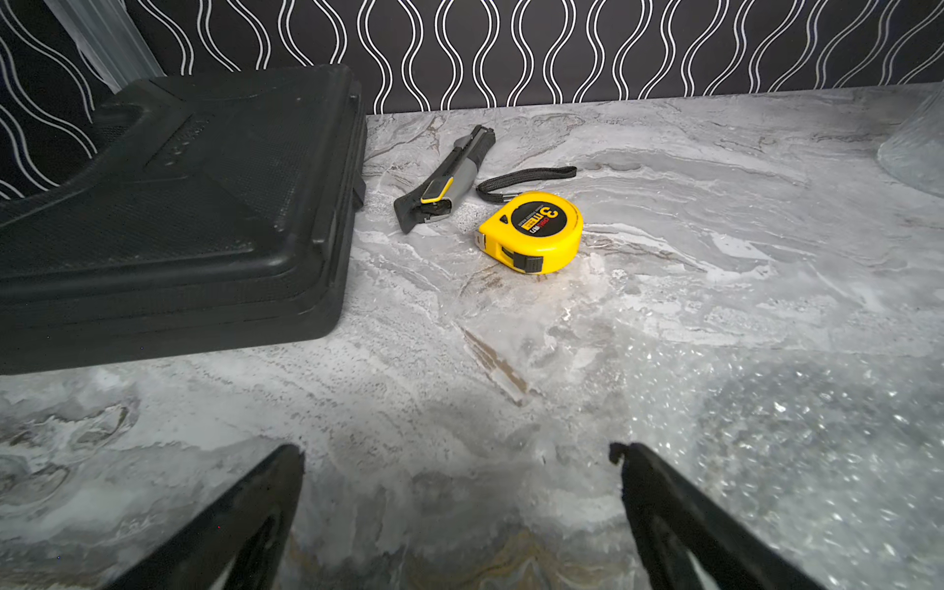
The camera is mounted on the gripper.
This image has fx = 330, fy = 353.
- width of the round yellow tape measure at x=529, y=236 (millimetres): 57
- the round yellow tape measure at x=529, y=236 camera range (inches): 8
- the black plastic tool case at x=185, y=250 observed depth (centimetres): 15
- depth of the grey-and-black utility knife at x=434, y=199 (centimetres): 24
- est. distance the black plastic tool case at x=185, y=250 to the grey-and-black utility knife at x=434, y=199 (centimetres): 14
